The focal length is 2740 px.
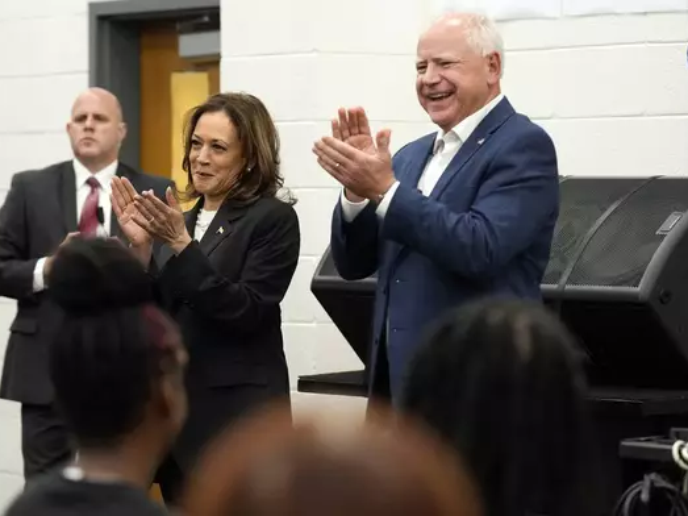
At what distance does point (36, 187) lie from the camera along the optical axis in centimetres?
773

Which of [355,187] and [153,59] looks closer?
[355,187]

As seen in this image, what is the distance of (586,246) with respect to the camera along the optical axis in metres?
6.03

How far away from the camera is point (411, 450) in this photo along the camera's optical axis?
1847 mm

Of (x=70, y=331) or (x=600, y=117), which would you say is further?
(x=600, y=117)

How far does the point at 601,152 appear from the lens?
7468mm

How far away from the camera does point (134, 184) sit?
7.56 metres

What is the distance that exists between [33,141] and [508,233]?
171 inches

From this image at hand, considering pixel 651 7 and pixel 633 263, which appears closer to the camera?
pixel 633 263

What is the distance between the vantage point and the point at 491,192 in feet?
17.1

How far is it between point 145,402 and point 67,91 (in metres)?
6.17

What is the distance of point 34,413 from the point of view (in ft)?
24.7

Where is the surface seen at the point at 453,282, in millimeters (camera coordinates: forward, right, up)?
(5238, 208, -46)

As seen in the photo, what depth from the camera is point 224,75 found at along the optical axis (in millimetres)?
8164

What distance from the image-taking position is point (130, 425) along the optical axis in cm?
307

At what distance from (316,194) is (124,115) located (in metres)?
1.63

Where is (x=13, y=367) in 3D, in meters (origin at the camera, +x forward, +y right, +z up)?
(7.64, -0.92, -0.31)

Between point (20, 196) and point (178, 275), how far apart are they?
215 cm

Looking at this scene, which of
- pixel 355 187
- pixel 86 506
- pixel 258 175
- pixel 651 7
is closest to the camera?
pixel 86 506

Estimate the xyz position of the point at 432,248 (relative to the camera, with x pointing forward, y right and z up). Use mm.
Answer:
(5022, 161, 18)

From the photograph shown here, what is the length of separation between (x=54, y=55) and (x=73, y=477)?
6.48 metres

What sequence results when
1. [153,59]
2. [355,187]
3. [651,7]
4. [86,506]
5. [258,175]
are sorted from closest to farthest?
[86,506] < [355,187] < [258,175] < [651,7] < [153,59]

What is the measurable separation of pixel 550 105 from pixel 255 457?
5.83 metres
